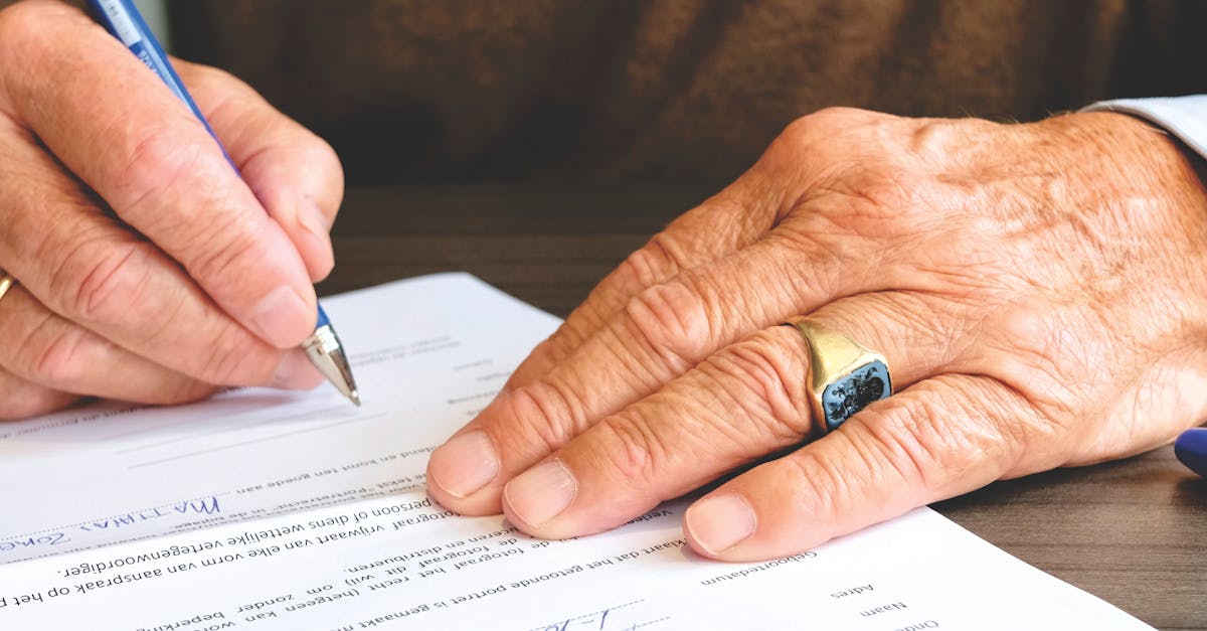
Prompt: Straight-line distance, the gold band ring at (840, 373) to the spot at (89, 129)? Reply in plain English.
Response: A straight line from the gold band ring at (840, 373) to the spot at (89, 129) would be 0.161 m long.

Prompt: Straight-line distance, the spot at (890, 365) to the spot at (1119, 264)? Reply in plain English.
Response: A straight line from the spot at (890, 365) to the spot at (1119, 264) would be 0.058 m long.

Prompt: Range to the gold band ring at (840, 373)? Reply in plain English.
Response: In camera coordinates, the gold band ring at (840, 373) has a depth of 0.311 m.

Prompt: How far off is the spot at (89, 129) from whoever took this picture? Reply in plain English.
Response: Judging by eye, the spot at (89, 129) is 0.345 m from the camera.

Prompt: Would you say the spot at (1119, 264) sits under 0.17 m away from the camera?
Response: Nope.

